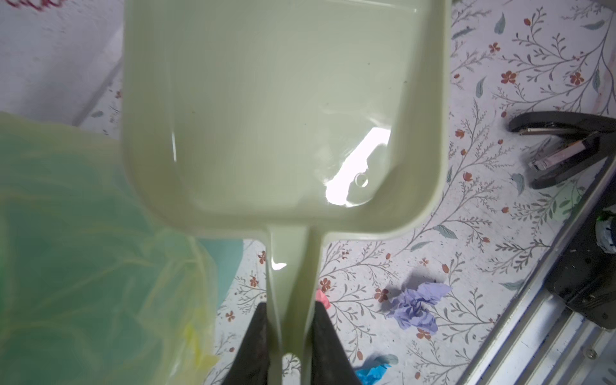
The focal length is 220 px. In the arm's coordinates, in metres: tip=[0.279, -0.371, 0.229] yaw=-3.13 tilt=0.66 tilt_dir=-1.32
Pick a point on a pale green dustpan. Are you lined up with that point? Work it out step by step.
Pale green dustpan: pixel (267, 116)
Spot straight below the gripper: (287, 316)
Gap right in the picture ≈ -0.007 m
Gap up in the picture ≈ 0.081 m
Picture right, in the arm's axes = (cos(yaw), sin(yaw)) = (cos(-3.13), sin(-3.13)) = (-1.000, -0.012)
Picture up, in the arm's axes = (-sin(yaw), cos(yaw)) = (0.012, -1.000)
Move = gap right × picture right + gap up × picture up = -0.007 × (-1.000, -0.012) + 0.081 × (0.012, -1.000) = (0.008, -0.081) m
New position = tip + move = (0.279, -0.371) + (0.008, -0.081) = (0.287, -0.452) m
Distance to move = √(0.008² + (-0.081)²) = 0.081 m
Lined up (within 0.02 m)? 0.081 ≥ 0.02, so no
